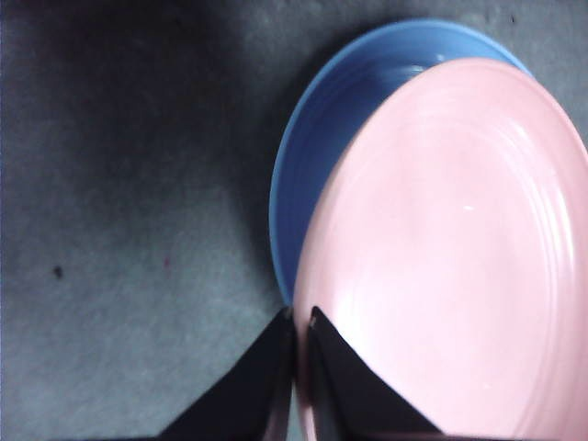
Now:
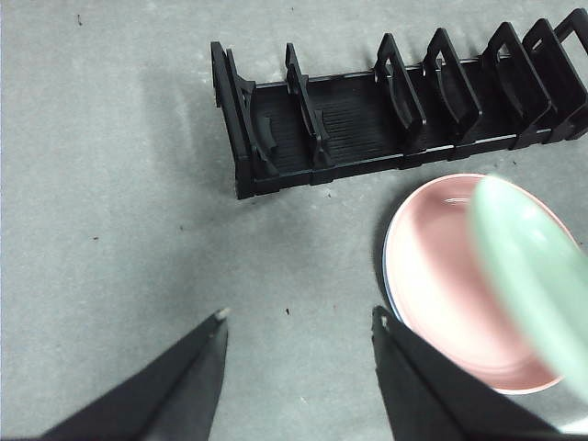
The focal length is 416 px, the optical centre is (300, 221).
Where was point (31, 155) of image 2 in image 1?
out of view
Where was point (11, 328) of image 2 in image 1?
out of view
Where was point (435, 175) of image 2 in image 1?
[391, 14]
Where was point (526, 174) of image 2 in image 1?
[525, 43]
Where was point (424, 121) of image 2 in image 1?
out of view
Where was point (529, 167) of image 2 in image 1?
[531, 33]
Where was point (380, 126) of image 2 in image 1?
out of view
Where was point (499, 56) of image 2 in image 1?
out of view
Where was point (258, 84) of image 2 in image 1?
out of view
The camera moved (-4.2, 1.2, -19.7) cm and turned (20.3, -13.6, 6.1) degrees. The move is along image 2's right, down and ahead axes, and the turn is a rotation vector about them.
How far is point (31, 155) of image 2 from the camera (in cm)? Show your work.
Match in image 1: out of view, so can't triangulate
Depth ≈ 39.3 cm
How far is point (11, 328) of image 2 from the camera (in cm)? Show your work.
Match in image 1: out of view, so can't triangulate
Depth ≈ 33.9 cm
